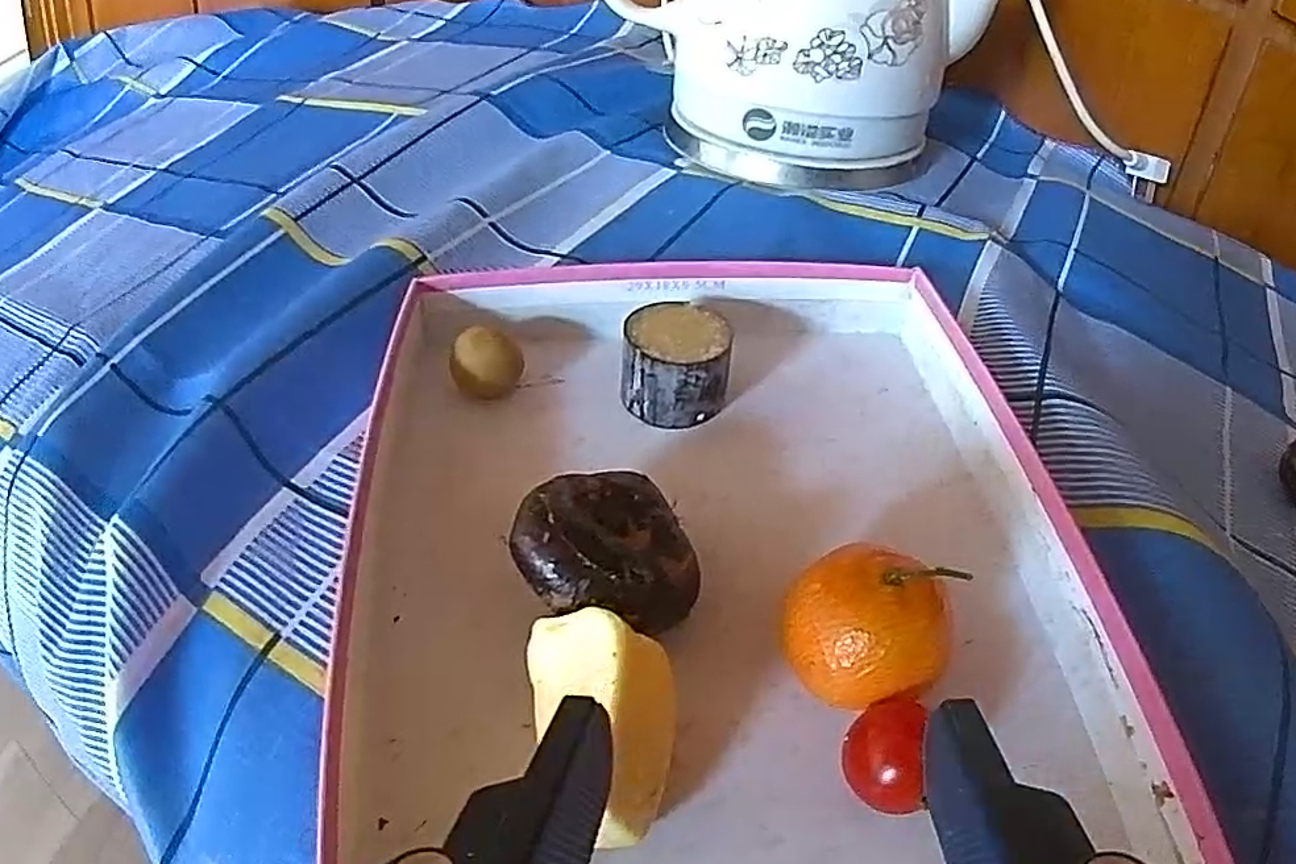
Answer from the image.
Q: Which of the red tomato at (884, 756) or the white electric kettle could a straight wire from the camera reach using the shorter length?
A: the red tomato
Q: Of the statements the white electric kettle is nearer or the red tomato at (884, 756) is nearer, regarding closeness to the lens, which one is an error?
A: the white electric kettle is nearer
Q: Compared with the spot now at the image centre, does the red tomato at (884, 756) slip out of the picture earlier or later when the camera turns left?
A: earlier
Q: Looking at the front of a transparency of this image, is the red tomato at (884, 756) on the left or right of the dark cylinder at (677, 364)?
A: right
